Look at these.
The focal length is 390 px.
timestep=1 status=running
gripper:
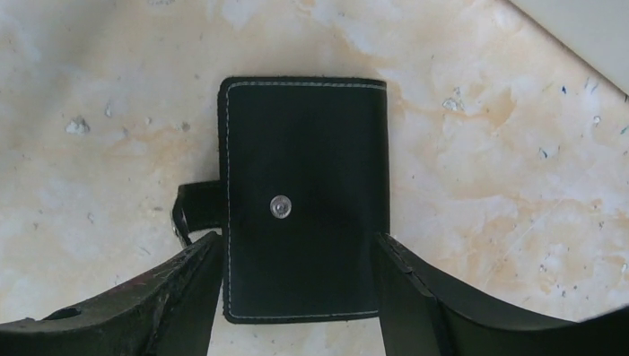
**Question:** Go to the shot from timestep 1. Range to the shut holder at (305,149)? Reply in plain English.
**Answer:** The camera sees the shut holder at (305,149) at a depth of 16.2 centimeters.

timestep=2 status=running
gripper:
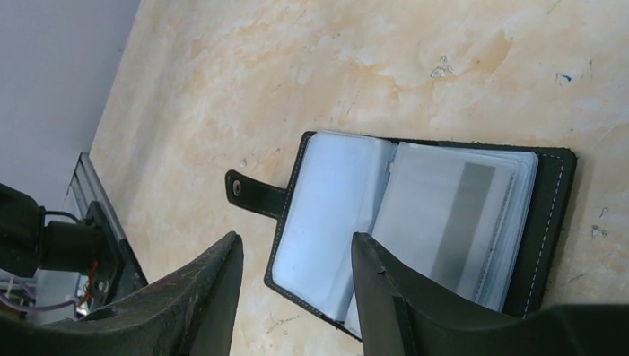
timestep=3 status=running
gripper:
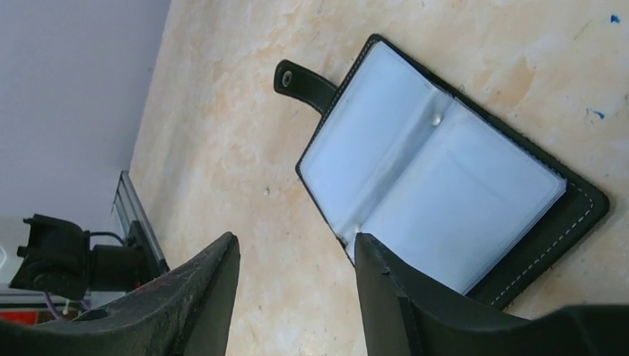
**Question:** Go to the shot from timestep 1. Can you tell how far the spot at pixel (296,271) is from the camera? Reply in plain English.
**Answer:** The distance between the lens and the spot at pixel (296,271) is 16.5 centimeters.

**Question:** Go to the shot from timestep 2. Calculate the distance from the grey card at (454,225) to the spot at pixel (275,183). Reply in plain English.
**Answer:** Between the grey card at (454,225) and the spot at pixel (275,183), the distance is 14.3 centimeters.

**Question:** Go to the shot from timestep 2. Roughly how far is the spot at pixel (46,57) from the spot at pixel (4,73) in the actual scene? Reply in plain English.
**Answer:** The distance separating the spot at pixel (46,57) and the spot at pixel (4,73) is roughly 6.8 centimeters.

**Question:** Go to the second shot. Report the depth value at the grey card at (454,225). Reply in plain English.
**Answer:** From where the picture was taken, the grey card at (454,225) is about 16.1 centimeters away.

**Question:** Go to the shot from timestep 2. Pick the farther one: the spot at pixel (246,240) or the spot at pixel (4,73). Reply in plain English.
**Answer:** Seen from the camera, of the spot at pixel (246,240) and the spot at pixel (4,73) the further one is the spot at pixel (4,73).

